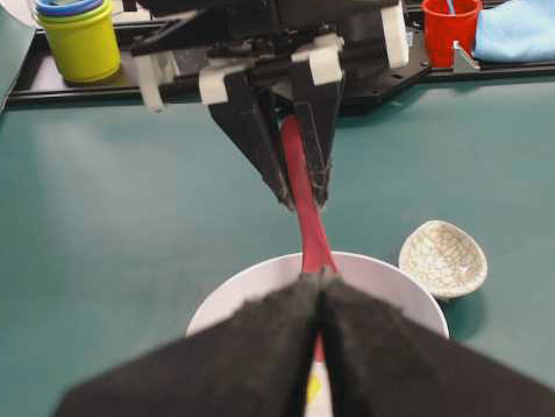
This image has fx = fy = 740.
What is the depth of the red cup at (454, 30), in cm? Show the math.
True size ≈ 5.3 cm
Edges: (424, 30), (475, 30)
Apparent size = 475 - 424 = 51 px
Distance from the camera = focal length · true size / apparent size = 740 · 5.3 / 51 = 76.9 cm
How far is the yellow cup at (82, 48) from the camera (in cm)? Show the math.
True size ≈ 7.3 cm
Edges: (75, 15), (91, 82)
Apparent size = √((91 - 75)² + (82 - 15)²) = 69 px
Distance from the camera = focal length · true size / apparent size = 740 · 7.3 / 69 = 78.3 cm
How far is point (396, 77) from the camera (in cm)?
74.8
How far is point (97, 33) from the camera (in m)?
0.775
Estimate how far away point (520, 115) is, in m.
0.704
